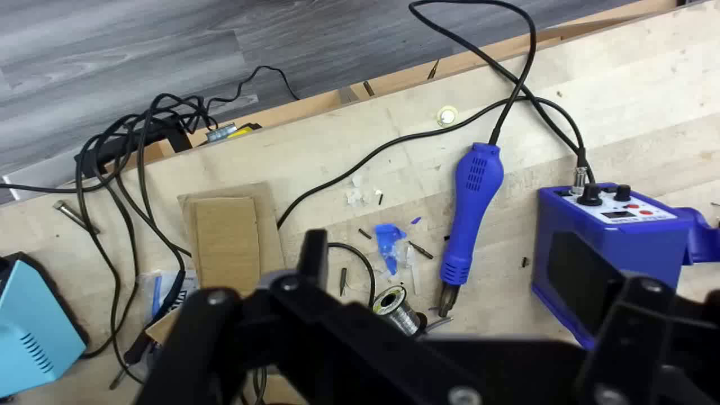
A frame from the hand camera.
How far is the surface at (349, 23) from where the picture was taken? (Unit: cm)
Roughly 132.0 cm

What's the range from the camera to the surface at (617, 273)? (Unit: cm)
Roughly 12.7 cm

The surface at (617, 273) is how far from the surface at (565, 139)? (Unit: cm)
Roughly 43.1 cm

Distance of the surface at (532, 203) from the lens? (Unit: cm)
Roughly 54.4 cm

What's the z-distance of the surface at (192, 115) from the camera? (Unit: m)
Roughly 0.734 m

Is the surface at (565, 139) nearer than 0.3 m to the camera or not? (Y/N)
N

